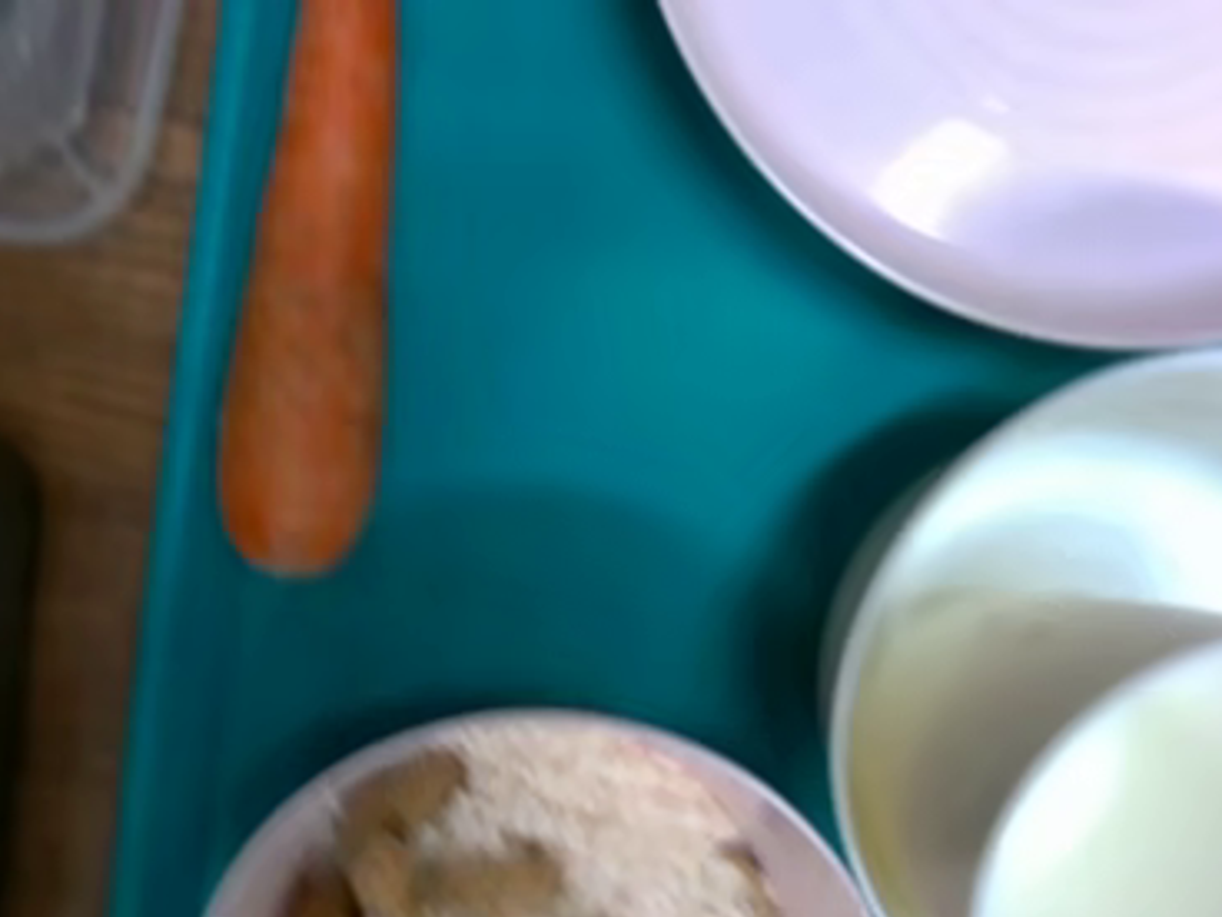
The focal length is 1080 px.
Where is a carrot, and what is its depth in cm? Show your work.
Position in the image: (307, 367)
Edge pixels: (249, 278), (384, 292)
Size in the image = sqrt((384 - 249)^2 + (292 - 278)^2) = 136 px
Real size ≈ 2.3 cm
Depth = focal length * real size / size in the image = 1080 * 2.3 / 136 = 18.3 cm
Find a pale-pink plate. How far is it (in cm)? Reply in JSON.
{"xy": [1134, 171], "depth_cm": 19.6}
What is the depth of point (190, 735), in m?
0.212
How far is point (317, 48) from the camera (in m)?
0.182
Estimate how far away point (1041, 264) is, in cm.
19.6
